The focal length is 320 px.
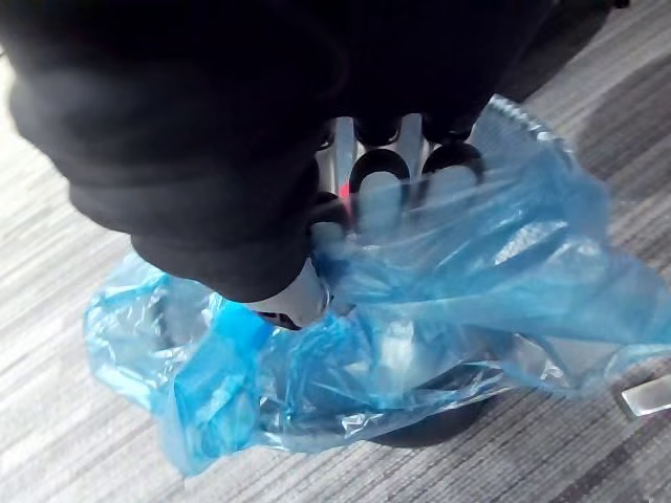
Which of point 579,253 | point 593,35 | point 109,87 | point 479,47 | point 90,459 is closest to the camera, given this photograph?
point 109,87

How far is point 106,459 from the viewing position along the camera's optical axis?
1.400 feet

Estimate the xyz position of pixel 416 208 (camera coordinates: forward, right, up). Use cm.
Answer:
(10.9, 3.1, 1.9)

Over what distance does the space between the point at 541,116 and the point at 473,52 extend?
57.4 cm

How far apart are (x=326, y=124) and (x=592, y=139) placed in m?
0.559

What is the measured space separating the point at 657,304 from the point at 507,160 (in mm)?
77

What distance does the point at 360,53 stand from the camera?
61mm

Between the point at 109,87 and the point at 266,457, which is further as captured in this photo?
the point at 266,457

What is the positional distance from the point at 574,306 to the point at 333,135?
0.316 feet

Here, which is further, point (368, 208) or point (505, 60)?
point (368, 208)

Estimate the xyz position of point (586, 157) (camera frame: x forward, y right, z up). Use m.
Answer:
(0.441, 0.363, 0.146)

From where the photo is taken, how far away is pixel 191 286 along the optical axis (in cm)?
14.4

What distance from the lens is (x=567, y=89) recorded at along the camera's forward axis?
1.717 ft

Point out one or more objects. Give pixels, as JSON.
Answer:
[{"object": "blue bag", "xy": [494, 283]}]

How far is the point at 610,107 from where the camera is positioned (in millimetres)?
475

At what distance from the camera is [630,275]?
110 millimetres

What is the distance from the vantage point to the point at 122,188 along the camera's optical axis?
0.160ft

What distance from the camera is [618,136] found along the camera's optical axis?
0.444 m
